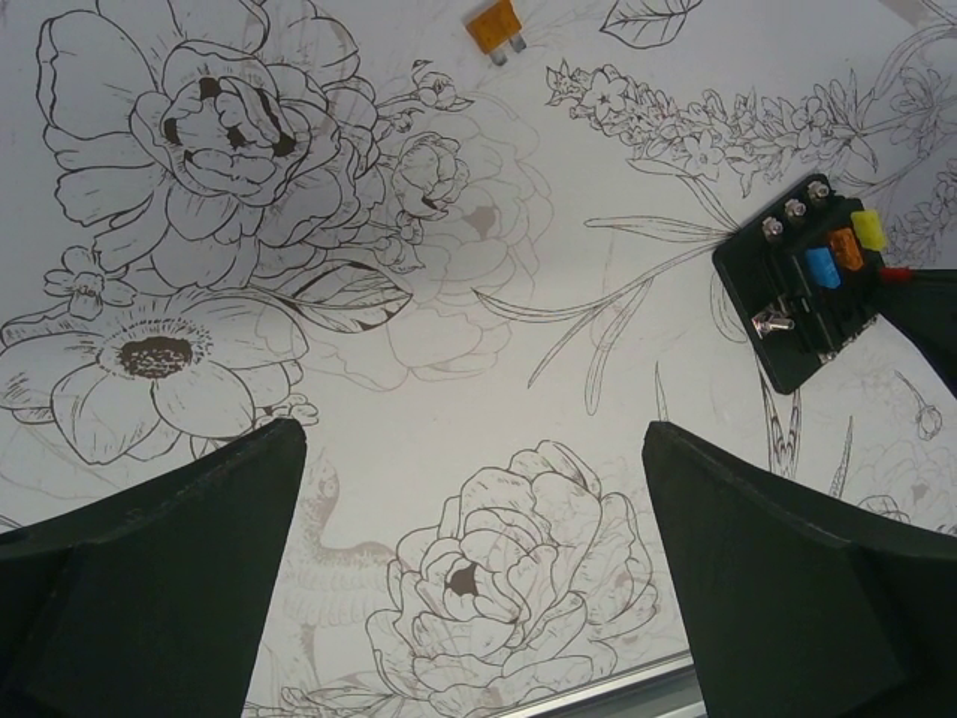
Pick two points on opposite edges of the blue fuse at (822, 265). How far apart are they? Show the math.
Real size ≈ 1.9 cm
Edges: (815, 248), (831, 287)
Size in pixels = √((831 − 815)² + (287 − 248)²) = 42 px
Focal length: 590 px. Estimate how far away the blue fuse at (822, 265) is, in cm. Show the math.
Depth = focal length × real size / size in pixels = 590 × 1.9 / 42 = 26.7 cm
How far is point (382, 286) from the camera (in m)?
0.23
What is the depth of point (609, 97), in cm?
24.0
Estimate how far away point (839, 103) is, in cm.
27.6
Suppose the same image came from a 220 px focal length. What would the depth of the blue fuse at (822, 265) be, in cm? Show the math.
Depth = focal length × real size / size in pixels = 220 × 1.9 / 42 = 10.0 cm
